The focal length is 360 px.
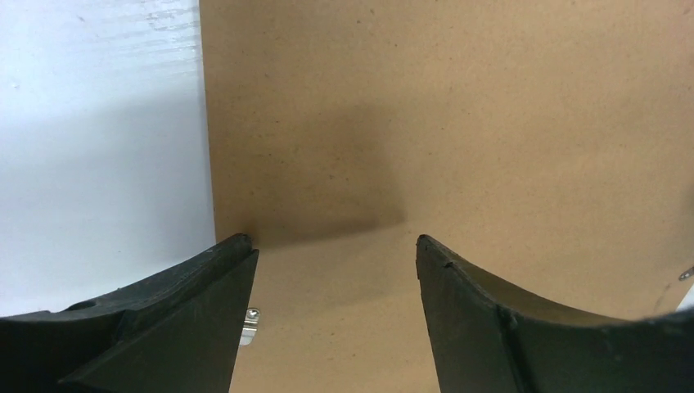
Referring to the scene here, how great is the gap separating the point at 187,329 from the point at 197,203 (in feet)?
0.206

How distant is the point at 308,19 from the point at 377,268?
115mm

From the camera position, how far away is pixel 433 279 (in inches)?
4.71

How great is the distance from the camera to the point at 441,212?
16.9 centimetres

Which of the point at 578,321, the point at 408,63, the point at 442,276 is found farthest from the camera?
the point at 408,63

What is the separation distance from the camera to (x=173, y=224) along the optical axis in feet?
0.467

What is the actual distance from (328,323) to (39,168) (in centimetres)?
14.0

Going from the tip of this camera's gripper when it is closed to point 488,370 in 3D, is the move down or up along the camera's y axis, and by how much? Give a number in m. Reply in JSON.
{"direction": "down", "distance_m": 0.018}

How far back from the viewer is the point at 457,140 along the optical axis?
0.152 m

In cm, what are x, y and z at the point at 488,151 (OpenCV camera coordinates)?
(6.4, -2.2, 15.8)

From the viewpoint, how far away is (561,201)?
0.181m

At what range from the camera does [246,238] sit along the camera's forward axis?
14.0 centimetres

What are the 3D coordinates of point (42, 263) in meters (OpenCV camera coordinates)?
(-0.120, 0.025, 0.139)

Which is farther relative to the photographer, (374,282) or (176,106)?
(374,282)

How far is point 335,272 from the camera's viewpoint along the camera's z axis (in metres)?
0.172

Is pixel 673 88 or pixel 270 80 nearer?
pixel 270 80

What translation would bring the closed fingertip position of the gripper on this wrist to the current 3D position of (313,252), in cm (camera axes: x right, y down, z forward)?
(-0.9, 0.7, 1.4)

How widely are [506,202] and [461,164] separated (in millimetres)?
36

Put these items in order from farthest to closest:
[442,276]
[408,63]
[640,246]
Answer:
[640,246] > [408,63] > [442,276]

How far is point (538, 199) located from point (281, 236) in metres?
0.128

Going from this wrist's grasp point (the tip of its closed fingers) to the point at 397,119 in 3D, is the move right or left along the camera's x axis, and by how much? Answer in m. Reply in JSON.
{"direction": "right", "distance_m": 0.026}

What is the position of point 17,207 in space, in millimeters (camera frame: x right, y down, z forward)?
(-119, 2, 127)

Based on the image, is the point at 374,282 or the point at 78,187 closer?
the point at 78,187

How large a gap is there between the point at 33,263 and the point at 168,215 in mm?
56

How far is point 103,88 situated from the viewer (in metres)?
0.115

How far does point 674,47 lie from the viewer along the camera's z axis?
6.01 inches

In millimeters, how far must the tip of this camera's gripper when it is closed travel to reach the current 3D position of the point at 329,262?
23
